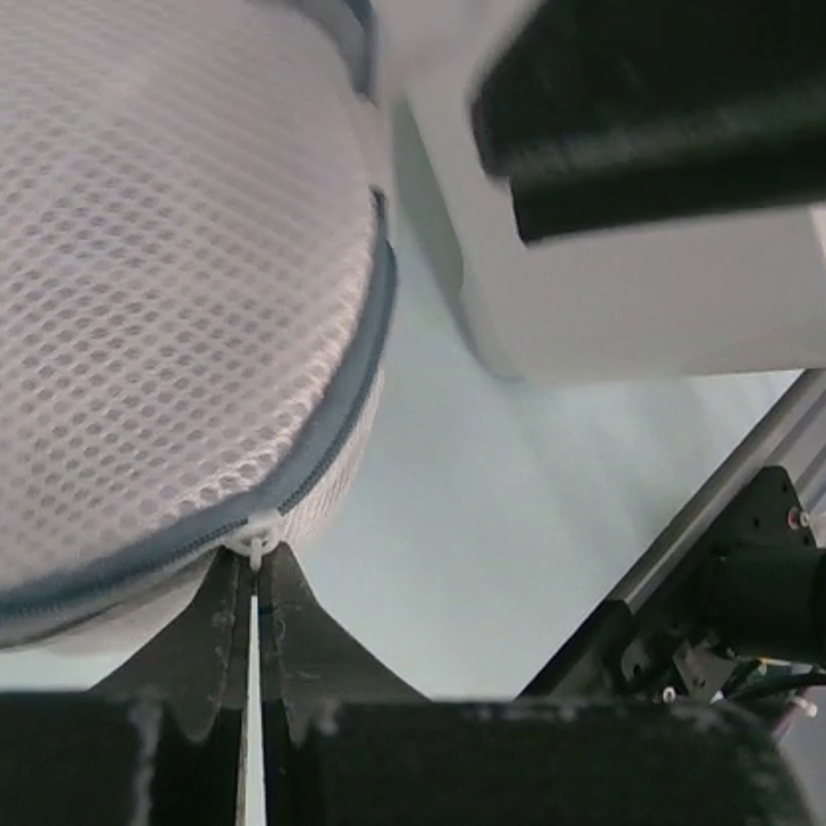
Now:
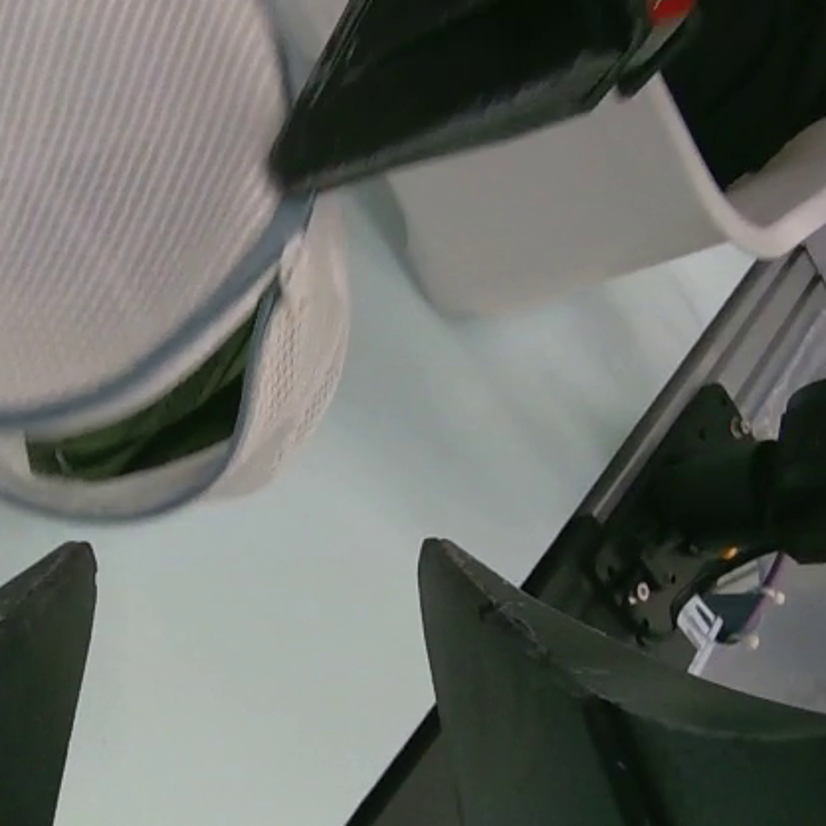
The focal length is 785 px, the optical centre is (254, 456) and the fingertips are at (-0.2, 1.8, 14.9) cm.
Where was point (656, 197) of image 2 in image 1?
[772, 297]
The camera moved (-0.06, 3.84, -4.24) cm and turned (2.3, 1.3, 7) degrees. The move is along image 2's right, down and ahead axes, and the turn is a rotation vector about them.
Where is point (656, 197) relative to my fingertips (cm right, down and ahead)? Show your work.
In image 1: (772, 297)
Lens distortion: small
Corrected for the turn = (772, 297) rotated by (-2.3, -1.3, -7) degrees = (722, 272)
Disparity in y = 272 − 197 = 75 px
Pixels from centre = 272 − 456 = -184 px
Depth = (focal length × move down − pixels from centre × move ahead) / disparity = (785 × 3.84 − (-184) × (-4.24)) / 75 = (3014.4 − 780.16) / 75 = 2234.24 / 75 = 29.8 cm
Right of the camera ≈ 15.5 cm
Down from the camera ≈ -9.9 cm
From the fingertips = (right, down, depth) − fingertips = (15.5, -9.9, 29.8) − (-0.2, 1.8, 14.9) = (15.7, -11.7, 14.9) cm
Between the fingers? no
